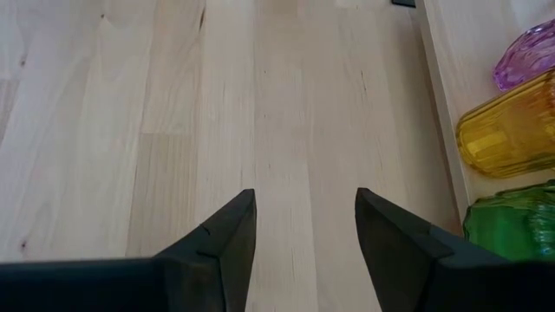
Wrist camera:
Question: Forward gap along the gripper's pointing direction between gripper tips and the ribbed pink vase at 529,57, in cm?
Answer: Around 14.7 centimeters to go.

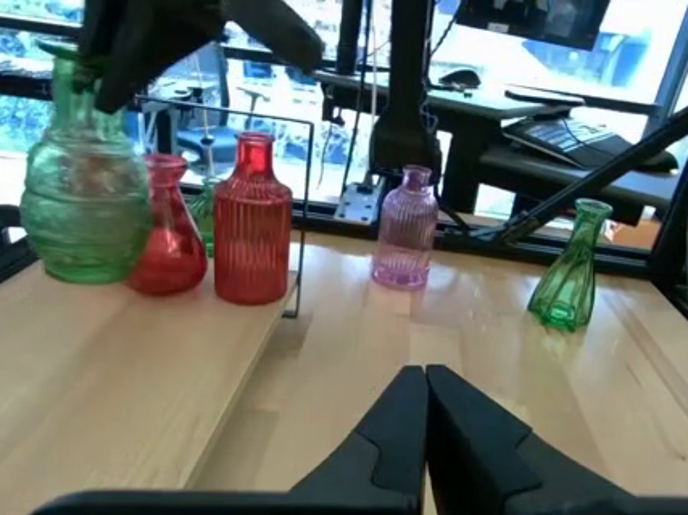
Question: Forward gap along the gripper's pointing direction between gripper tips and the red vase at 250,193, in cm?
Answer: Around 28.4 centimeters to go.

